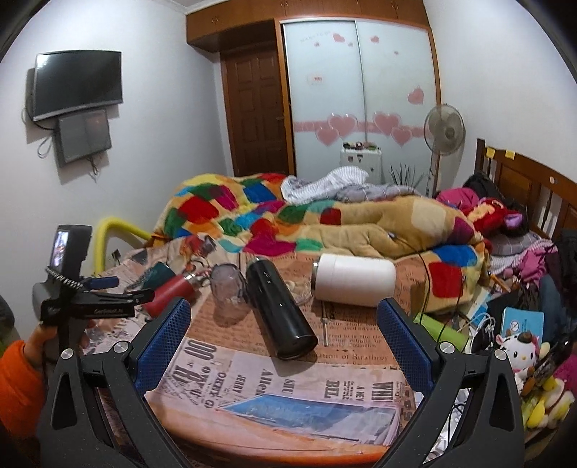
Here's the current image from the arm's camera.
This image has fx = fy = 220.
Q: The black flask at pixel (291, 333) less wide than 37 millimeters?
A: no
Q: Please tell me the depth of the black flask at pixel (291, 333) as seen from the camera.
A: 0.280 meters
